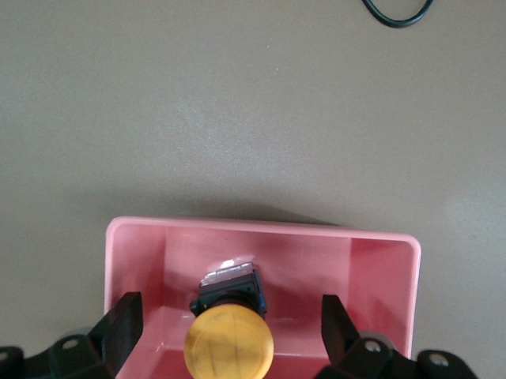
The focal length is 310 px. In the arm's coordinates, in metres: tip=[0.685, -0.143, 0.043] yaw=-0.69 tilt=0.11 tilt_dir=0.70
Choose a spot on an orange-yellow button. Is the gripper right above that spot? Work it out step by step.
Orange-yellow button: at (228, 343)
Spot straight below the gripper: (234, 301)
Offset right in the picture ≈ -0.001 m
Offset up in the picture ≈ -0.005 m
Picture right, in the arm's axes = (cos(yaw), sin(yaw)) = (cos(-0.69), sin(-0.69)) = (0.771, -0.637)
Picture up, in the arm's axes = (-sin(yaw), cos(yaw)) = (0.637, 0.771)
Move = offset right × picture right + offset up × picture up = -0.001 × (0.771, -0.637) + (-0.005) × (0.637, 0.771) = (-0.004, -0.003) m
Target = tip + move = (0.685, -0.143) + (-0.004, -0.003) = (0.681, -0.146) m
Distance to move = √((-0.004)² + (-0.003)²) = 0.005 m
Lined up (within 0.02 m)? 0.005 < 0.02, so yes
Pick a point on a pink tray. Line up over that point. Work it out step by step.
Pink tray: at (260, 230)
Spot straight below the gripper: (234, 301)
Offset right in the picture ≈ 0.014 m
Offset up in the picture ≈ 0.041 m
Picture right, in the arm's axes = (cos(yaw), sin(yaw)) = (cos(-0.69), sin(-0.69)) = (0.771, -0.637)
Picture up, in the arm's axes = (-sin(yaw), cos(yaw)) = (0.637, 0.771)
Move = offset right × picture right + offset up × picture up = 0.014 × (0.771, -0.637) + 0.041 × (0.637, 0.771) = (0.037, 0.023) m
Target = tip + move = (0.685, -0.143) + (0.037, 0.023) = (0.722, -0.120) m
Distance to move = √(0.037² + 0.023²) = 0.044 m
Lined up to begin with (within 0.02 m)? 0.044 ≥ 0.02, so no
